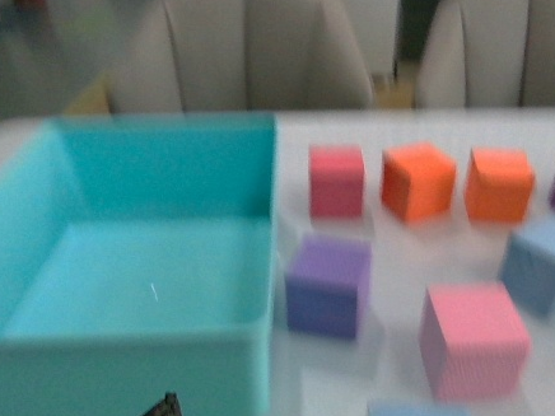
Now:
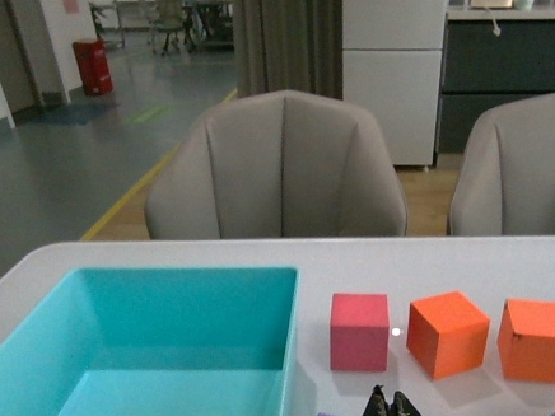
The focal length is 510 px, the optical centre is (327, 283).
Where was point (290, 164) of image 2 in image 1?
[255, 45]
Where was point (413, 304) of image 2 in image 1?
[387, 154]
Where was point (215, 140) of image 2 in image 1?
[175, 18]
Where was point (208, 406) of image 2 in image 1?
[196, 248]
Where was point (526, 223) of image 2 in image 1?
[489, 102]
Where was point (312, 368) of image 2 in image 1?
[293, 218]
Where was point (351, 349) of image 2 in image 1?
[331, 196]
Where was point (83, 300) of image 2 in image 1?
[62, 153]
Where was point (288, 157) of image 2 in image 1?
[252, 37]
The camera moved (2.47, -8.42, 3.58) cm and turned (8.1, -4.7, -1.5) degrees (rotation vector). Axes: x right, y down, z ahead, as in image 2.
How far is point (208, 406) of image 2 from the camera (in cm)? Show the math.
In image 1: (196, 248)
Lens distortion: small
Without the rotation = (196, 248) rotated by (-8.1, 4.7, 1.5) degrees = (240, 317)
Disparity in y = 317 - 406 = -89 px
Pixels from centre = 317 - 283 = 34 px
Depth = (focal length · move down - pixels from centre · move ahead) / disparity = (510 · (-8.42) - 34 · 3.58) / (-89) = (-4294.2 - 121.72) / (-89) = -4415.92 / (-89) = 49.6 cm
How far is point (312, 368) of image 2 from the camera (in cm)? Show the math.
In image 1: (293, 218)
Lens distortion: small
Without the rotation = (293, 218) rotated by (-8.1, 4.7, 1.5) degrees = (336, 290)
Disparity in y = 290 - 368 = -78 px
Pixels from centre = 290 - 283 = 7 px
Depth = (focal length · move down - pixels from centre · move ahead) / disparity = (510 · (-8.42) - 7 · 3.58) / (-78) = (-4294.2 - 25.06) / (-78) = -4319.26 / (-78) = 55.4 cm
